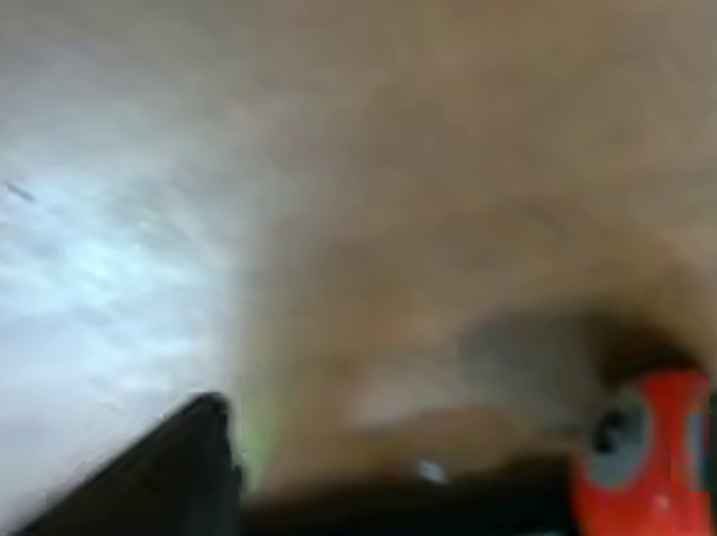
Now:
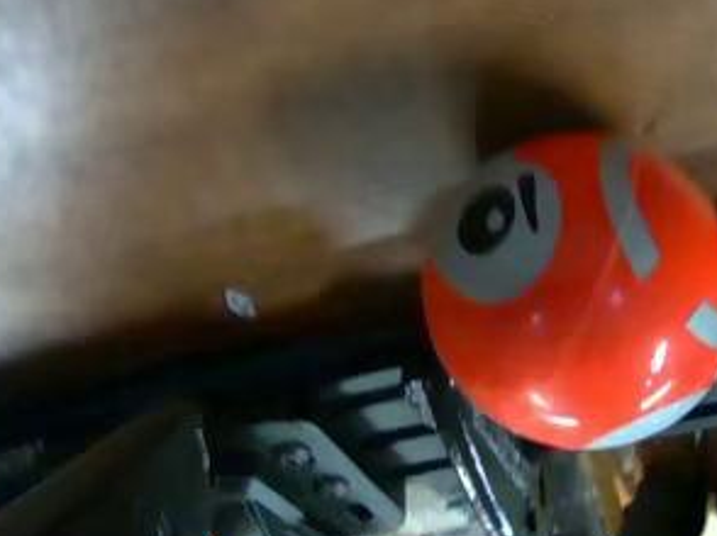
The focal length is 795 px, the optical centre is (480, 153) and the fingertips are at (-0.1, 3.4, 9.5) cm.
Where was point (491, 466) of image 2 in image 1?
out of view
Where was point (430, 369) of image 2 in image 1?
[574, 533]
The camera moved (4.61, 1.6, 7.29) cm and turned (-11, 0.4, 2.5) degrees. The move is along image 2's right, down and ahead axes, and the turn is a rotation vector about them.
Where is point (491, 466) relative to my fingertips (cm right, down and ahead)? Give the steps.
In image 1: out of view, so can't triangulate
Depth ~ 18.9 cm
Right of the camera = (x - centre x) * depth / focal length = (491 - 480) * 18.9 / 795 = 0.3 cm
Down from the camera = (y - centre y) * depth / focal length = (466 - 153) * 18.9 / 795 = 7.4 cm
From the fingertips = (right, down, depth) - fingertips = (0.3, 7.4, 18.9) - (-0.1, 3.4, 9.5) = (0.4, 4.0, 9.4) cm
Is that point where the fingertips would close? no
